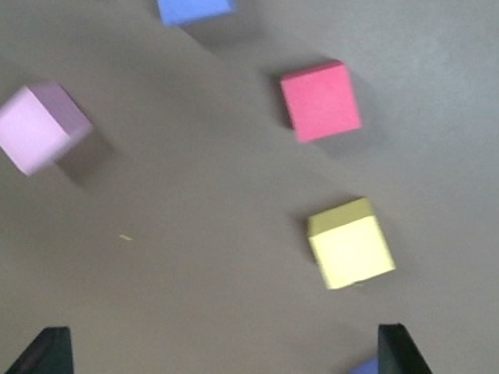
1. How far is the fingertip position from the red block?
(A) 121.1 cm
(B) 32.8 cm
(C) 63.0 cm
B
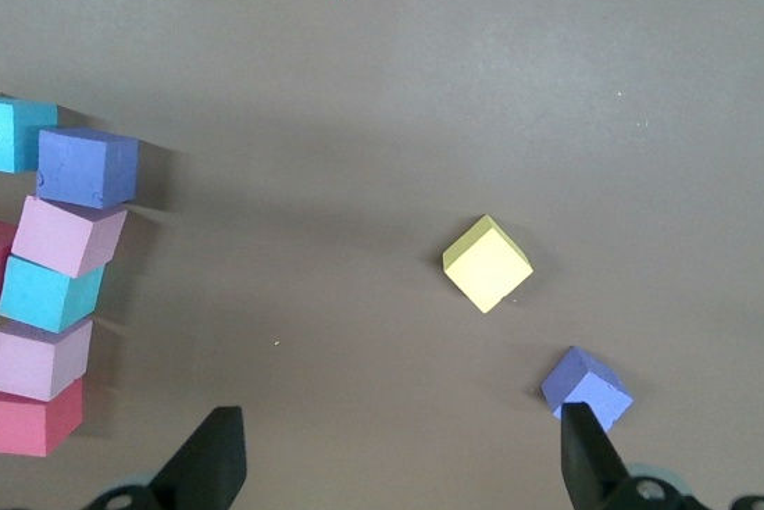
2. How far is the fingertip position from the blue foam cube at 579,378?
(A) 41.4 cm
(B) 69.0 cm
A
